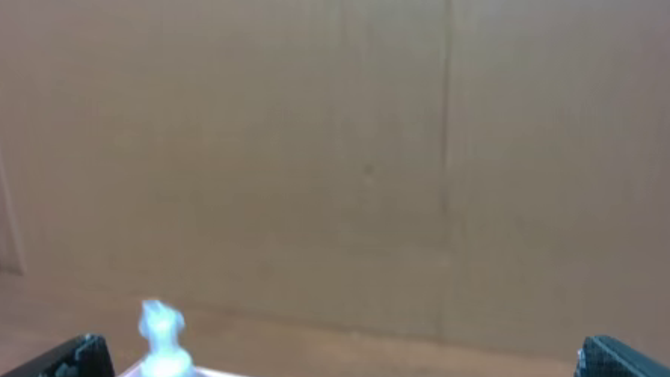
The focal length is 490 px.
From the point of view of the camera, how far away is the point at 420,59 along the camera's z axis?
0.591m

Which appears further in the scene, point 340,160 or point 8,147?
point 8,147

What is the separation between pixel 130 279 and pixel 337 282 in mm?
395

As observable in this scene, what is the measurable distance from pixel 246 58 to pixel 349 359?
1.409 ft

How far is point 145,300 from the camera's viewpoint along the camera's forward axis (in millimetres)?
831

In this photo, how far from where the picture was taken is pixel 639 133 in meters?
0.526

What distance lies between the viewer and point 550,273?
59.5 cm

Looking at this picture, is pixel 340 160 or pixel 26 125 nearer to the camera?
pixel 340 160

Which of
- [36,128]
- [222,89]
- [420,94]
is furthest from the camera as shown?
[36,128]

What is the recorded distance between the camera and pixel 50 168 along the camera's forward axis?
2.861 ft

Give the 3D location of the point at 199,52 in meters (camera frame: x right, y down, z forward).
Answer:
(-0.194, -0.196, 0.700)

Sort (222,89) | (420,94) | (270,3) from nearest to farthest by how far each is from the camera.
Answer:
(420,94)
(270,3)
(222,89)

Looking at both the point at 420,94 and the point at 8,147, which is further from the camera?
the point at 8,147

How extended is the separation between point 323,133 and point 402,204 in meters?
0.141

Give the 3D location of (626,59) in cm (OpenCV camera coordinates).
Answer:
(31.0, -13.7, 51.3)

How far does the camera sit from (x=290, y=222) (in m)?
0.713

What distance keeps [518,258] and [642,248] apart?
134 mm

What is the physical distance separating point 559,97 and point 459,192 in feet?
0.522

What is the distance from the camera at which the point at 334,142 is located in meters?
0.658

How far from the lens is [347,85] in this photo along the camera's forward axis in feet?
2.070

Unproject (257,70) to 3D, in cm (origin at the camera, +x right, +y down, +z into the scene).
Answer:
(-10.7, -16.3, 67.3)

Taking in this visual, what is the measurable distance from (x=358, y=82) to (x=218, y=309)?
430mm

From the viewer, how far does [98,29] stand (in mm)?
758
